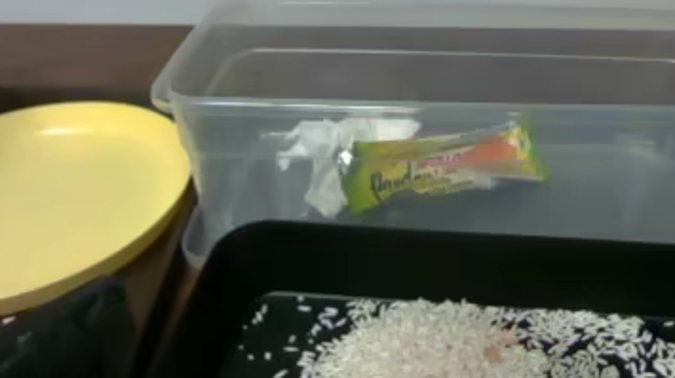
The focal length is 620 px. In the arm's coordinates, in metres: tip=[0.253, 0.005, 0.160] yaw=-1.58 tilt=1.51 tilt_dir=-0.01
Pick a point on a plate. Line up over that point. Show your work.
Plate: pixel (21, 204)
Spot straight below the gripper: below the image
Gap right in the image: about -0.244 m
Gap up in the image: about 0.226 m
Image right, in the arm's axes = (cos(yaw), sin(yaw)) = (cos(-1.58), sin(-1.58)) = (-0.009, -1.000)
Image up, in the arm's axes = (-sin(yaw), cos(yaw)) = (1.000, -0.009)
Move = gap right * image right + gap up * image up = -0.244 * (-0.009, -1.000) + 0.226 * (1.000, -0.009) = (0.228, 0.242) m
Target = tip + move = (0.253, 0.005) + (0.228, 0.242) = (0.481, 0.247) m
Distance to move = sqrt(0.228^2 + 0.242^2) = 0.332 m
Lined up already (within 0.02 m)? 0.332 >= 0.02, so no
